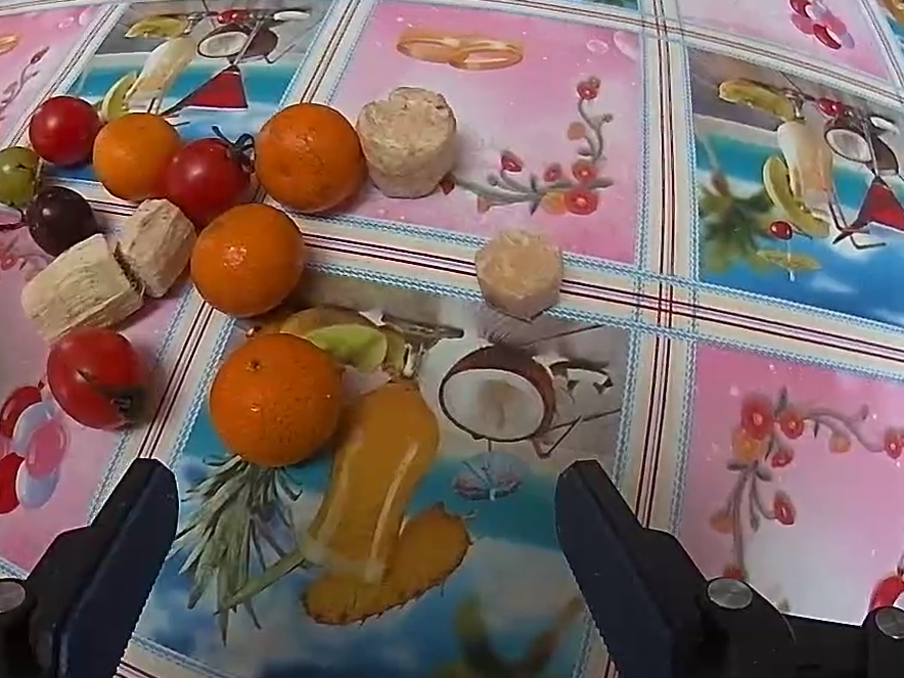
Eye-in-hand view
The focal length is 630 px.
Query: A person stands across from the camera looking straight at it. To that person, is the red tomato at (95, 371) on the left or right side of the orange at (277, 390)?
Result: Right
Query: Would the red tomato at (95, 371) appear on the right or left if this photo were shown mirrored?
Result: Right
